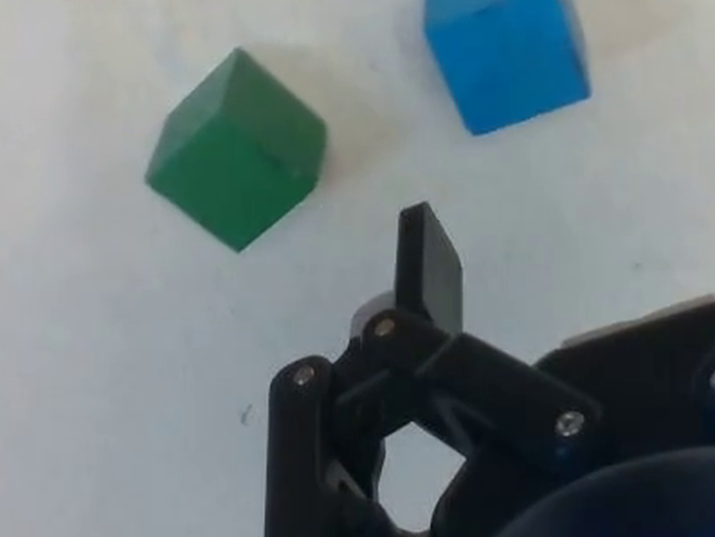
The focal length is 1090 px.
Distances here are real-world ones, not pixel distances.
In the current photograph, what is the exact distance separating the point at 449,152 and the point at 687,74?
0.347 ft

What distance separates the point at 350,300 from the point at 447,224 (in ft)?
0.22

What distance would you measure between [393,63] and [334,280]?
0.12 m

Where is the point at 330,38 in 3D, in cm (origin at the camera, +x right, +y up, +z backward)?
(-1.1, 9.3, -45.3)

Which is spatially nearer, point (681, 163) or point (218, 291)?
point (681, 163)

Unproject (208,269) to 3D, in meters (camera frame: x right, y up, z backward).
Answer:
(-0.072, -0.001, -0.535)

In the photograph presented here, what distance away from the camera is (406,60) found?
45.6 cm

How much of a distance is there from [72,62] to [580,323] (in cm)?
26.4

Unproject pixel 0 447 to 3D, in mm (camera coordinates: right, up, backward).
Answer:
(-198, -100, -628)

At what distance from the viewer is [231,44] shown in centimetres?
45.8

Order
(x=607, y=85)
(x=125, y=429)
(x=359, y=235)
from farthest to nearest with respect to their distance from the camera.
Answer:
1. (x=125, y=429)
2. (x=359, y=235)
3. (x=607, y=85)

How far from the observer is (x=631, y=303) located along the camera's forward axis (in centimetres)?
53.1

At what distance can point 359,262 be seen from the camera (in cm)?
52.5

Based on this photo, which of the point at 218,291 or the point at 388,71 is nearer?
the point at 388,71

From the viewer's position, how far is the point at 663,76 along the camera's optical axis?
45.1 cm

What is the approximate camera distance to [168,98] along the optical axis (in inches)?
18.76

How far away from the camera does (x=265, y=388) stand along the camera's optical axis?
0.58 m

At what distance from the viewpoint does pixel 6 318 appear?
0.56 metres

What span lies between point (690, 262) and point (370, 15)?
0.636 ft

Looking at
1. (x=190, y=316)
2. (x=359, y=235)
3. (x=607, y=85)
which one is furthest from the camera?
(x=190, y=316)

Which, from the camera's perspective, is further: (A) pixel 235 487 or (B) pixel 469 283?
(A) pixel 235 487

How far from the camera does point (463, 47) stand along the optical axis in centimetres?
39.6

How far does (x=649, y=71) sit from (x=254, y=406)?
27.6cm
